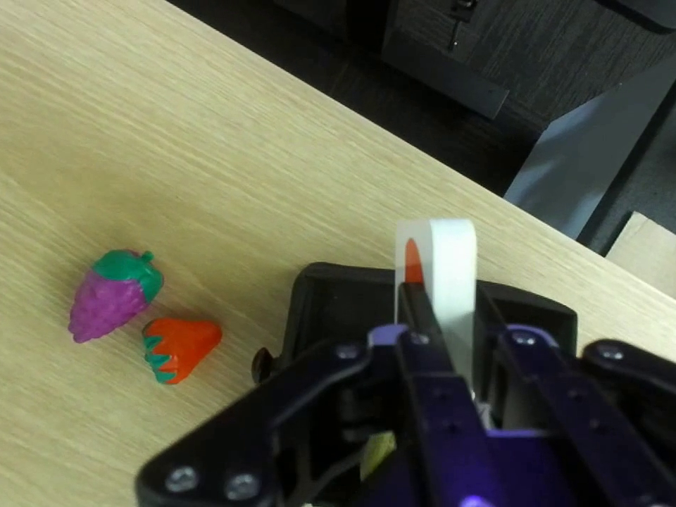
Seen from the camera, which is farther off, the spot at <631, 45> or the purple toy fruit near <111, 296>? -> The spot at <631, 45> is further away.
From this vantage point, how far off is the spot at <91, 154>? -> Maybe 37.0 centimetres.
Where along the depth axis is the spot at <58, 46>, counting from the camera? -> Roughly 36.5 centimetres from the viewpoint.
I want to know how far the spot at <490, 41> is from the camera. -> Around 115.0 centimetres.
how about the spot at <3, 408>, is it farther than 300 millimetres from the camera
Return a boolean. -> True
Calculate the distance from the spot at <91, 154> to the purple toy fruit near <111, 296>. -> Roughly 11.0 centimetres.
